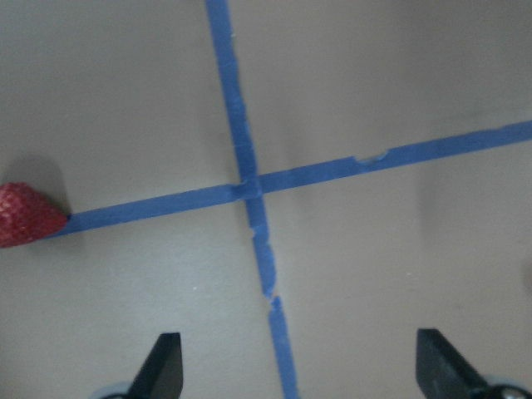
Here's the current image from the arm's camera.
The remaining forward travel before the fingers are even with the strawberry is 2.1 cm.
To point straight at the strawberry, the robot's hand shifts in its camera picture up.
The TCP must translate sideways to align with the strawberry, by 12.2 cm left.
